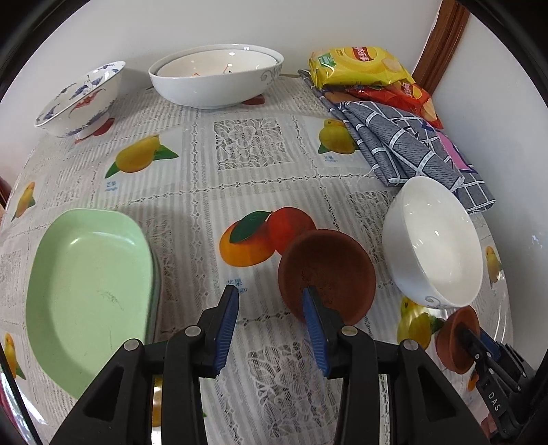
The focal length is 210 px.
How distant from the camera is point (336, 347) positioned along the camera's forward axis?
0.235 feet

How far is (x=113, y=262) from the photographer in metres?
0.132

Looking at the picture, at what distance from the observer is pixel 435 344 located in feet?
0.483

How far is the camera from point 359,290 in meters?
0.141

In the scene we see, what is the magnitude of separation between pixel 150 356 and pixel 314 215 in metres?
0.168

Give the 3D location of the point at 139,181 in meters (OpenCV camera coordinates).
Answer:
(-0.136, -0.059, 0.183)

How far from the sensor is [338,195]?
0.204m

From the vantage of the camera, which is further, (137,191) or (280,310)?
(137,191)

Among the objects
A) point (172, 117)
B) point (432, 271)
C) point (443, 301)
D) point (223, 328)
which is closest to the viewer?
point (223, 328)

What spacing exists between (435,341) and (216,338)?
216 millimetres

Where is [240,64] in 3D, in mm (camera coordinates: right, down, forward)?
(-52, -301, 271)

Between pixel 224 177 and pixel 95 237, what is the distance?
13.6cm

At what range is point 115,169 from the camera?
0.595ft

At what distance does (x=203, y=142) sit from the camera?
21.2 centimetres

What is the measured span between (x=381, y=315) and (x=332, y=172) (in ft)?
0.511

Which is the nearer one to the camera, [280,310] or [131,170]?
[280,310]

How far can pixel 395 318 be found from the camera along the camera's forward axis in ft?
0.517
